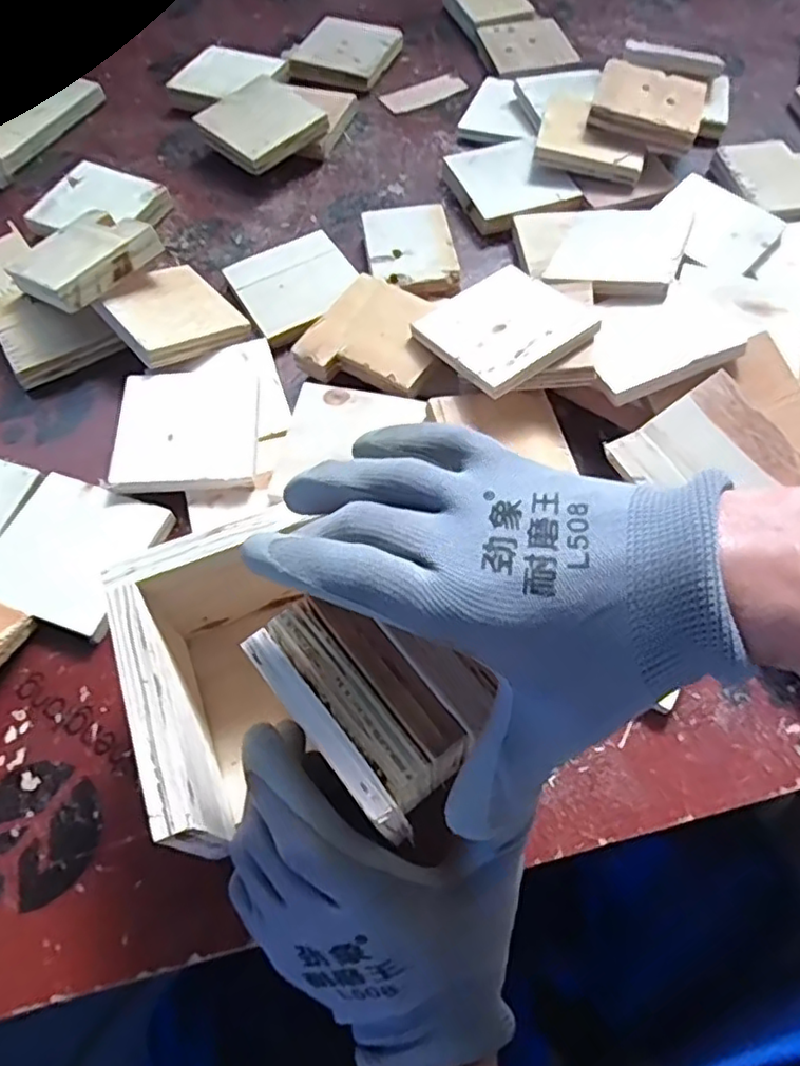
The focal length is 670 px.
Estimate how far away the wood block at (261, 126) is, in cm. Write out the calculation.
Opposite edges: (213, 150), (302, 96)
Physical size ≈ 9.3 cm
Size in pixels = √((302 - 213)² + (150 - 96)²) = 104 px
Distance from the camera = focal length × physical size / size in pixels = 670 × 9.3 / 104 = 59.9 cm
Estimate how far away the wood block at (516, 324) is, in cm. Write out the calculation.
Opposite edges: (411, 329), (599, 318)
Physical size ≈ 12.6 cm
Size in pixels = √((599 - 411)² + (329 - 318)²) = 188 px
Distance from the camera = focal length × physical size / size in pixels = 670 × 12.6 / 188 = 44.9 cm
